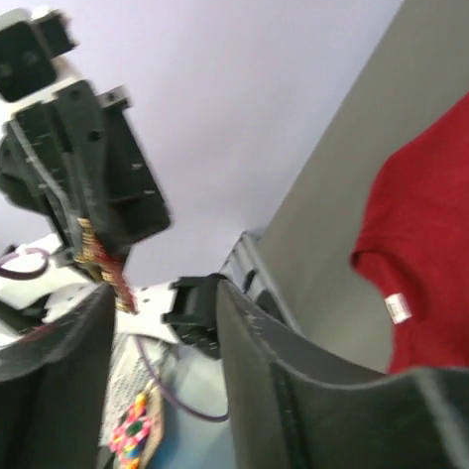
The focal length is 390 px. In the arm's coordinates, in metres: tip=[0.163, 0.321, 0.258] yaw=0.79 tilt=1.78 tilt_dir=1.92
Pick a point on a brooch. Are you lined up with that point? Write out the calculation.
Brooch: pixel (103, 261)
Spot straight below the gripper: right of the picture
Offset right in the picture ≈ -0.009 m
Offset up in the picture ≈ 0.013 m
Picture right, in the arm's axes = (cos(yaw), sin(yaw)) = (cos(0.79), sin(0.79)) = (0.704, 0.710)
Picture up, in the arm's axes = (-sin(yaw), cos(yaw)) = (-0.710, 0.704)
Move = offset right × picture right + offset up × picture up = -0.009 × (0.704, 0.710) + 0.013 × (-0.710, 0.704) = (-0.016, 0.003) m
New position = tip + move = (0.163, 0.321) + (-0.016, 0.003) = (0.147, 0.324) m
Distance to move = √((-0.016)² + 0.003²) = 0.016 m
Lined up (within 0.02 m)? 0.016 < 0.02, so yes
